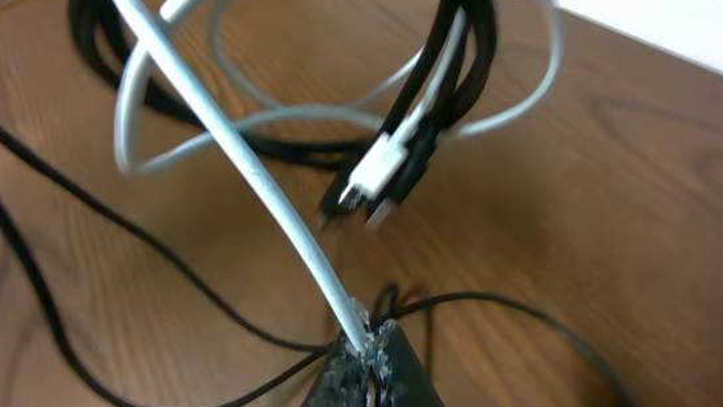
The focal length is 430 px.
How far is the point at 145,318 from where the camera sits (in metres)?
0.303

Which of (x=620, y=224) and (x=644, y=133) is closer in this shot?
(x=620, y=224)

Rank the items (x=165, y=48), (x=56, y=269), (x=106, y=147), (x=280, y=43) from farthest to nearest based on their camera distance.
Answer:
(x=280, y=43), (x=106, y=147), (x=56, y=269), (x=165, y=48)

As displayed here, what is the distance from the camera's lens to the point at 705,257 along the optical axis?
0.275 m

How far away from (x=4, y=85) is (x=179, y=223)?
36.2cm

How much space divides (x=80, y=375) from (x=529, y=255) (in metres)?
0.312

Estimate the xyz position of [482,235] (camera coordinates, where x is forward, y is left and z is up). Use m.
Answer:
(0.307, -0.086, -0.023)

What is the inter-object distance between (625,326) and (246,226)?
0.884 ft

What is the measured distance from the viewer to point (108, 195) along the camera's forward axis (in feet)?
1.248

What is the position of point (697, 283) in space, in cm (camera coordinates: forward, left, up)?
(26.6, -21.1, -5.0)

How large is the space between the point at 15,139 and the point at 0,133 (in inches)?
0.94

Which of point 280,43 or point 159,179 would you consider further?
point 280,43

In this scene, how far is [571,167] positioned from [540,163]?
0.022 m

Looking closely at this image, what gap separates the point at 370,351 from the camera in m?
0.084

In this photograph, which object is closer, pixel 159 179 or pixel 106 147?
pixel 159 179

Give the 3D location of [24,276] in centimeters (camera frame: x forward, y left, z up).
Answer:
(33.9, 26.8, -5.8)

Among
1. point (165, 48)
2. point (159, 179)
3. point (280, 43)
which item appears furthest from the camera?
point (280, 43)

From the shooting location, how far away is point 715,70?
37.6 centimetres

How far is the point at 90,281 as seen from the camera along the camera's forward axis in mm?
328

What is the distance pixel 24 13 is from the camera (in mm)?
627

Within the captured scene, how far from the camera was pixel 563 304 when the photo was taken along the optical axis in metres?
0.269

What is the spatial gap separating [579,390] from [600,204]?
136mm

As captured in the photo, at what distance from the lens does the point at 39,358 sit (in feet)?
0.966
